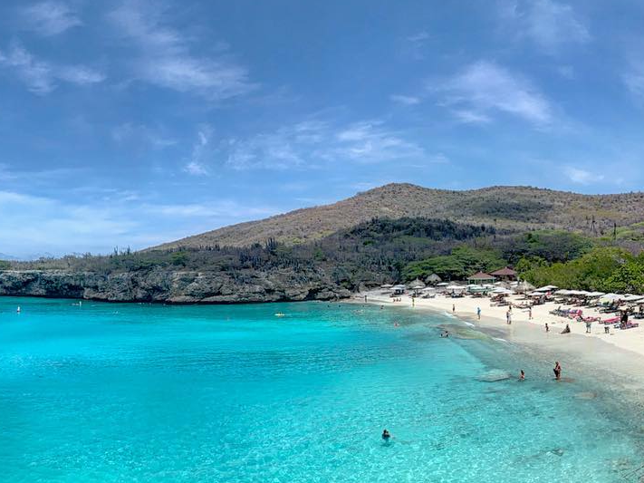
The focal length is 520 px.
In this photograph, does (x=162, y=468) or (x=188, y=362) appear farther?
(x=188, y=362)

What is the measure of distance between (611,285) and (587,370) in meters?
31.6

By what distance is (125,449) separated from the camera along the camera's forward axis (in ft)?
59.5

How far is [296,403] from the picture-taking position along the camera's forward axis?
23.7m

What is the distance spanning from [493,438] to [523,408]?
422cm

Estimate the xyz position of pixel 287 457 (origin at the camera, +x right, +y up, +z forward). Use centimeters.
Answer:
(-115, -733, 1701)

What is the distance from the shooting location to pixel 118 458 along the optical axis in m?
17.3

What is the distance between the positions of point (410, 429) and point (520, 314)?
123 feet

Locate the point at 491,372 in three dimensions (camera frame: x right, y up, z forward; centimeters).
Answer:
(946, -741, 2815)

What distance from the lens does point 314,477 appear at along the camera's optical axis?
15.3 meters

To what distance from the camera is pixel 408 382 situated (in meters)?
26.8

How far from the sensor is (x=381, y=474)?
15337 millimetres

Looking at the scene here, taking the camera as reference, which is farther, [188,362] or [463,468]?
[188,362]

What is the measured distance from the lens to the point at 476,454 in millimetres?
16337

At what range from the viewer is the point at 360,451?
17261 millimetres

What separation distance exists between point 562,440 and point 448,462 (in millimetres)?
4409

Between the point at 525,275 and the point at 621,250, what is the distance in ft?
56.3

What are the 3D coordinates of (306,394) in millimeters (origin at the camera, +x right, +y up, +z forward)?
(-754, -7726, 25340)

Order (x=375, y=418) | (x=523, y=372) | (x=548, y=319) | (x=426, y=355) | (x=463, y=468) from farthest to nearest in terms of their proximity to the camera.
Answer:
(x=548, y=319)
(x=426, y=355)
(x=523, y=372)
(x=375, y=418)
(x=463, y=468)

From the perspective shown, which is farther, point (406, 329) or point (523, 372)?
point (406, 329)

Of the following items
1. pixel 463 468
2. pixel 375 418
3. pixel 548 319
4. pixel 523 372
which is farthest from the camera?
pixel 548 319

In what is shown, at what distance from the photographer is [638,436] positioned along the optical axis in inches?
671

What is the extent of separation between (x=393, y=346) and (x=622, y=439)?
74.1 ft
